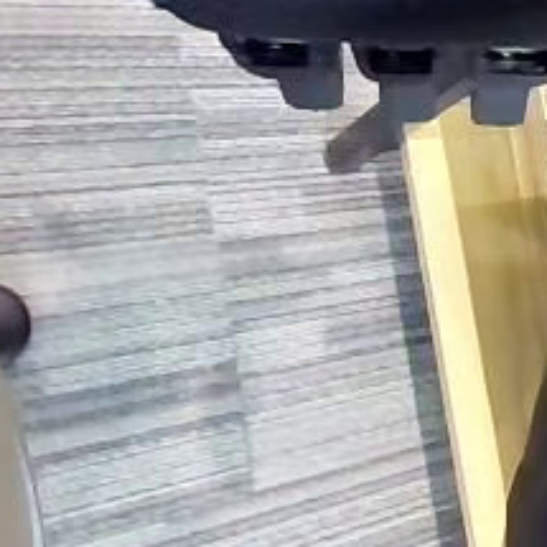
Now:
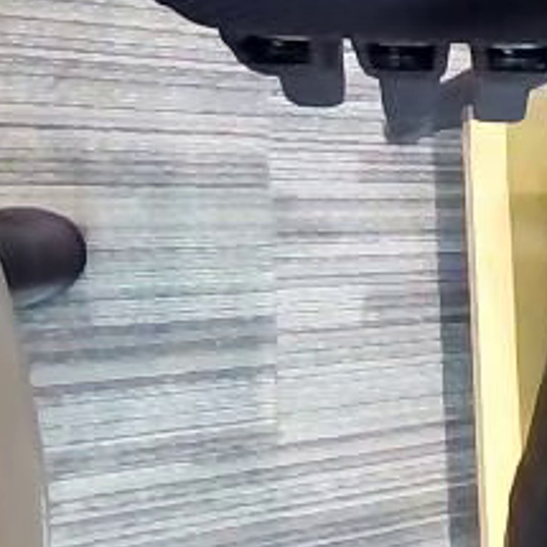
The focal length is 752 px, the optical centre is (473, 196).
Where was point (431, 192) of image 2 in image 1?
[380, 216]
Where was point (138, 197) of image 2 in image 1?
[79, 258]
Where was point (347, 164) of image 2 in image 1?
[291, 199]
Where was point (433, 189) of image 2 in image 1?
[383, 213]
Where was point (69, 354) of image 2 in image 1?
[26, 427]
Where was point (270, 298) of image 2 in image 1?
[229, 344]
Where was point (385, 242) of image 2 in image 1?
[339, 273]
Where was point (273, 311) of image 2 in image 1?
[233, 357]
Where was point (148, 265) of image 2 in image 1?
[98, 327]
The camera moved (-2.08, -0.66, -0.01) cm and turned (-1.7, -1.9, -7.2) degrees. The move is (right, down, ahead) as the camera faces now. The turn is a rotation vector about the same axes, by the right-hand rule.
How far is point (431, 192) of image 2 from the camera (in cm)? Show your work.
Same point in image 1: (380, 216)
Lens distortion: small
Without the rotation = (380, 216) rotated by (1.7, 1.9, 7.2) degrees = (405, 184)
Disparity in x = 405 - 431 = -26 px
Pixels from centre = 405 - 473 = -68 px
Depth = (focal length · move right - pixels from centre · move ahead) / disparity = (752 · (-2.08) - (-68) · (-0.01)) / (-26) = (-1564.16 - 0.68) / (-26) = -1564.84 / (-26) = 60.2 cm
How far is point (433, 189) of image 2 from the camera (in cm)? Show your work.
Same point in image 1: (383, 213)
Lens distortion: small
Without the rotation = (383, 213) rotated by (1.7, 1.9, 7.2) degrees = (408, 181)
Disparity in x = 408 - 433 = -25 px
Pixels from centre = 408 - 473 = -65 px
Depth = (focal length · move right - pixels from centre · move ahead) / disparity = (752 · (-2.08) - (-65) · (-0.01)) / (-25) = (-1564.16 - 0.65) / (-25) = -1564.81 / (-25) = 62.6 cm
